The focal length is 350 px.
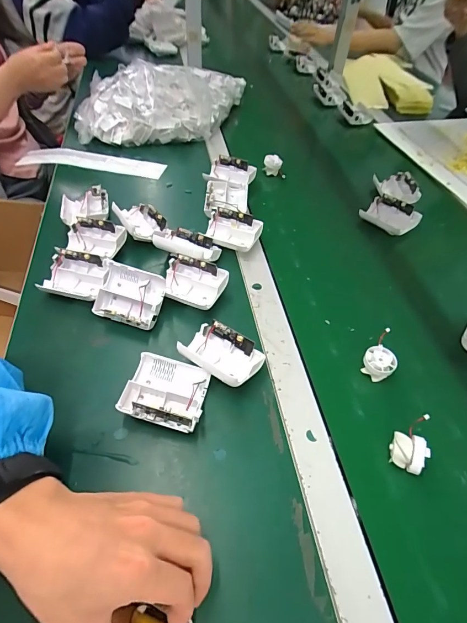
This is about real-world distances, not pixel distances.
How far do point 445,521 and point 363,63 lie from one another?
1404 millimetres

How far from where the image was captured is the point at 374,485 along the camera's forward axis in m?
0.34

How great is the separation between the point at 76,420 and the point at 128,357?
90mm

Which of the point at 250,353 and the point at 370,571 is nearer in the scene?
the point at 370,571

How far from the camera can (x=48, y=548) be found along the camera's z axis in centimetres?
20.9

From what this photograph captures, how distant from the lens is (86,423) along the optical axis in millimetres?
357

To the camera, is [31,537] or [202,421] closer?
[31,537]

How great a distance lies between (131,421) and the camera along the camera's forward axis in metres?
0.36

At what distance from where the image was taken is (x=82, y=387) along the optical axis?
1.273 ft

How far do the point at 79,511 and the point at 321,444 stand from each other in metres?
0.23

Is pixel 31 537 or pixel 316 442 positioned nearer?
pixel 31 537

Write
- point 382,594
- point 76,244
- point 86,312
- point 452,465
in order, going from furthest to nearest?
point 76,244 > point 86,312 > point 452,465 > point 382,594

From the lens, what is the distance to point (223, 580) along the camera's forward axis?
0.29m

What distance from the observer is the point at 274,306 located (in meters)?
0.47

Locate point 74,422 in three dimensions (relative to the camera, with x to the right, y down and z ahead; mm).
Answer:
(-161, 112, 357)

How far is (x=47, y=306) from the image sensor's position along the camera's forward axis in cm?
44.5

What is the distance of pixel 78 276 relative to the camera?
1.522ft

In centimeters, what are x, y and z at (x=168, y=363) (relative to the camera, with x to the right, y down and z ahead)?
(-7.1, 5.7, 38.3)

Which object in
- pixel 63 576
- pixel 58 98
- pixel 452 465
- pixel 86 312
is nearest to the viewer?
pixel 63 576

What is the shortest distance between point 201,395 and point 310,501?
5.75 inches

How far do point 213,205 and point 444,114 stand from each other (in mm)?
852

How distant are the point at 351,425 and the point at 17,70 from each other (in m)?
0.90

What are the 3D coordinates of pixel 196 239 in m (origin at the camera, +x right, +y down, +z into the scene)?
(-0.056, -0.107, 0.522)
